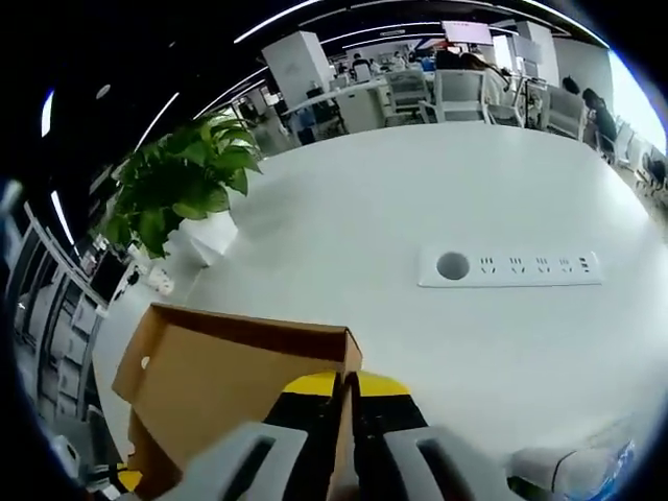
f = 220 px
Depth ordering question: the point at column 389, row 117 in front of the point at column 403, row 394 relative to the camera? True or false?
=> false
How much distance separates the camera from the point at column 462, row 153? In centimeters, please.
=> roughly 40.0 centimetres
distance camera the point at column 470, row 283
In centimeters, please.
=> roughly 22.3 centimetres
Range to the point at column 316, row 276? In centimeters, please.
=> roughly 30.5 centimetres
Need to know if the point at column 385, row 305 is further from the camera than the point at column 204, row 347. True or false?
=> true
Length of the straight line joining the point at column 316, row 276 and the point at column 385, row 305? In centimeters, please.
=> roughly 10.9 centimetres
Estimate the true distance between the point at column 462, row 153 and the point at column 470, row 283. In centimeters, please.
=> roughly 35.3 centimetres
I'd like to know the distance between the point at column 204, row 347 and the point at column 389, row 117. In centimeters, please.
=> roughly 333.5 centimetres
